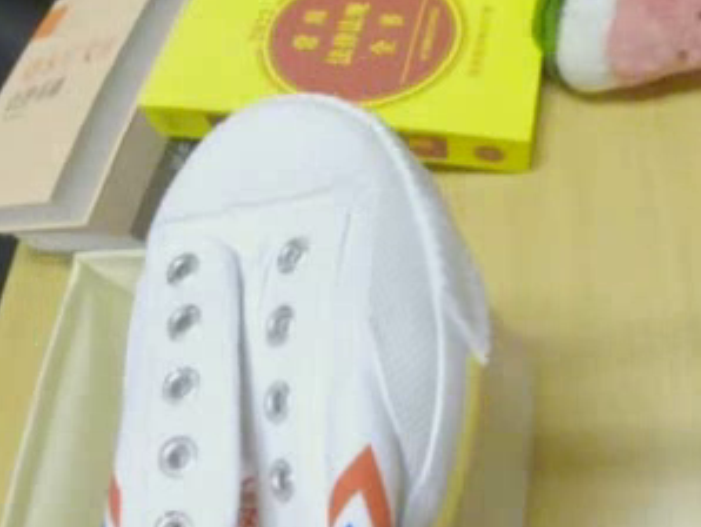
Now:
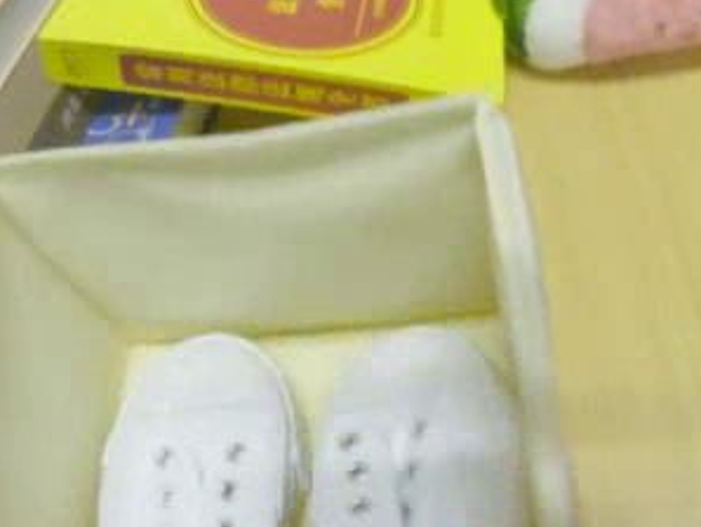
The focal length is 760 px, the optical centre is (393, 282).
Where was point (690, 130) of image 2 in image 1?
out of view
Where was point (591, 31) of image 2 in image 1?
[614, 63]
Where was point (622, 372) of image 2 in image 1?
[605, 392]
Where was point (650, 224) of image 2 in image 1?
[662, 250]
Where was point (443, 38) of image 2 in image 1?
[482, 77]
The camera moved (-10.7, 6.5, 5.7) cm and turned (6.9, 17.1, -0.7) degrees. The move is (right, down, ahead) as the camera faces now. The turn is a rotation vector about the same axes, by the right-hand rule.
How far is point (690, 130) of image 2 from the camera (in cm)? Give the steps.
Same point in image 1: out of view, so can't triangulate
Estimated depth ≈ 40.5 cm
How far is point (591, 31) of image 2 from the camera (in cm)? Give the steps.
Same point in image 1: (614, 63)
Lens distortion: too large to triangulate
Estimated depth ≈ 40.1 cm
